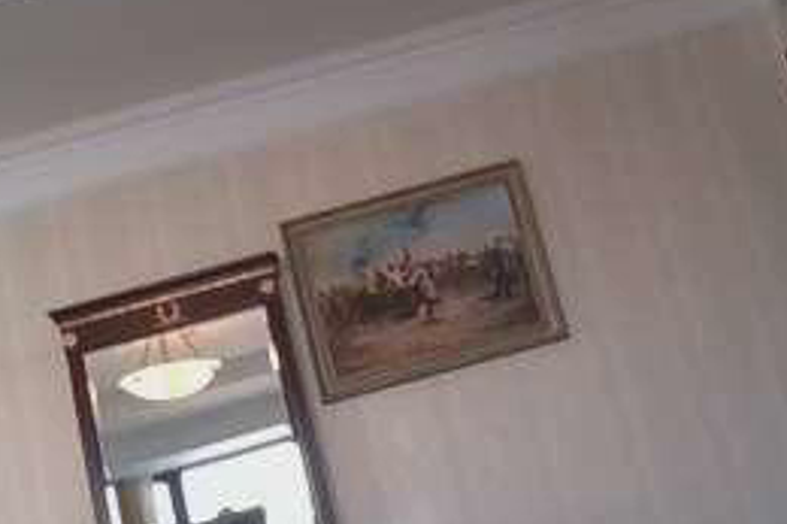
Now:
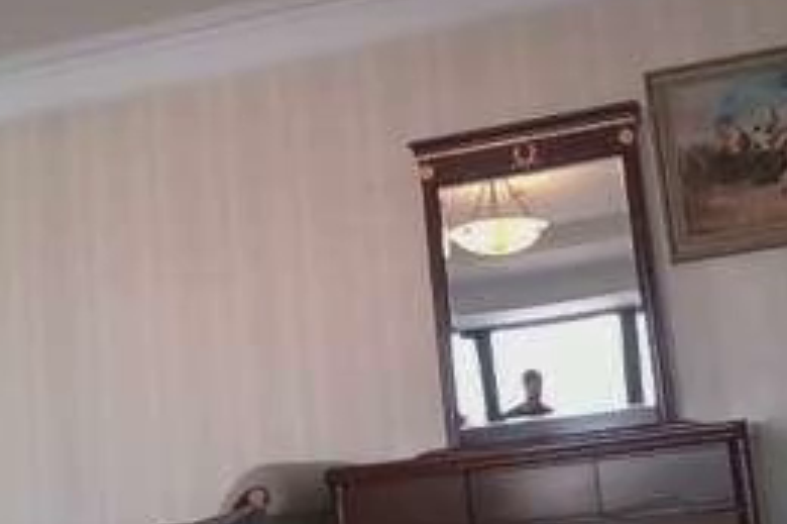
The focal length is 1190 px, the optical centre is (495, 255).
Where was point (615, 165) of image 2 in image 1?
[259, 315]
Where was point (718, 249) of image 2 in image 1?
[366, 386]
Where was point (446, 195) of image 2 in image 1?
[92, 360]
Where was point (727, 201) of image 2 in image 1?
[370, 339]
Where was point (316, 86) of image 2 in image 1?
out of view
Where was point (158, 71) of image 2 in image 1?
out of view
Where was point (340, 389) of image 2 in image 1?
out of view
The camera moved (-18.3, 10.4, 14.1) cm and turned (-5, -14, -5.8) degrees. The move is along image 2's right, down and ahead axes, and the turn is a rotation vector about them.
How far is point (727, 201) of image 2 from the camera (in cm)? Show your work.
Same point in image 1: (370, 339)
Lens distortion: small
Corrected for the turn = (370, 339) rotated by (5, 14, 5.8) degrees = (659, 237)
Shift in x = 659 - 727 = -68 px
Pixels from centre = 659 - 495 = 164 px
Depth = (focal length · move right - pixels from centre · move ahead) / shift = (1190 · (-18.3) - 164 · 14.1) / (-68) = (-21777 - 2312.4) / (-68) = -24089.4 / (-68) = 354.3 cm
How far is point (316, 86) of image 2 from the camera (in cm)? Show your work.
Same point in image 1: out of view, so can't triangulate
Depth ≈ 388.8 cm
